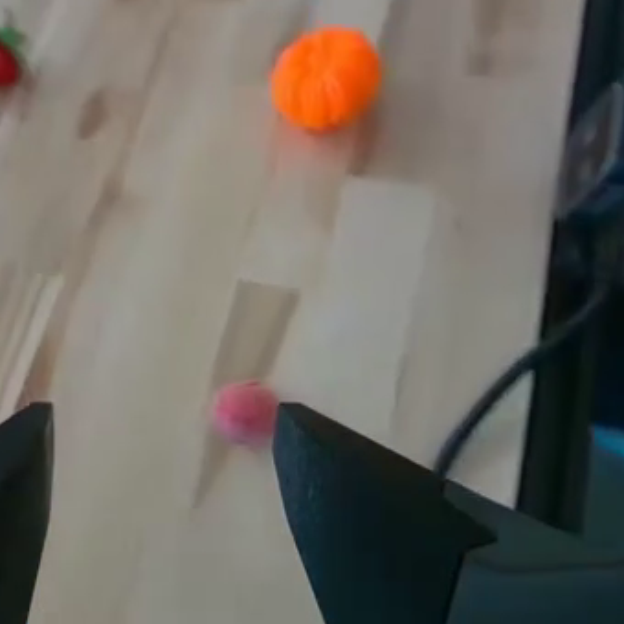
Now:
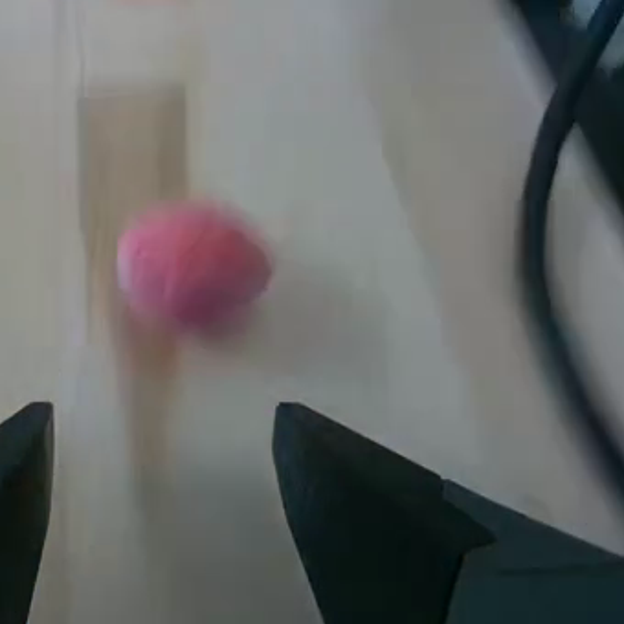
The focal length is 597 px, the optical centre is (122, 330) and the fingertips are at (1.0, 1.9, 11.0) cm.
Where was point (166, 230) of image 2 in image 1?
[238, 397]
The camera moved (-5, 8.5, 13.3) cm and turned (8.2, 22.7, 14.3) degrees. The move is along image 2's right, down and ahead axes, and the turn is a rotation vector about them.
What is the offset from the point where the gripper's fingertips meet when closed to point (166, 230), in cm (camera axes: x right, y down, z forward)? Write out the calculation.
Same point in image 1: (238, 397)
Lens distortion: small
Without the rotation = (238, 397) rotated by (-8.2, -22.7, -14.3) degrees = (25, 484)
Disparity in y = 484 − 230 = 254 px
Pixels from centre = 484 − 330 = 154 px
Depth = (focal length × move down − pixels from centre × move ahead) ÷ disparity = (597 × 8.5 − 154 × 13.3) ÷ 254 = (5074.5 − 2048.2) ÷ 254 = 3026.3 ÷ 254 = 11.9 cm
Right of the camera = (x − centre x) × depth ÷ focal length = (166 − 122) × 11.9 ÷ 597 = 0.9 cm
Down from the camera = (y − centre y) × depth ÷ focal length = (230 − 330) × 11.9 ÷ 597 = -2.0 cm
Offset = (right, down, depth) − fingertips = (0.9, -2.0, 11.9) − (1.0, 1.9, 11.0) = (-0.1, -3.9, 0.9) cm
Would the fingertips close on that exact spot? no
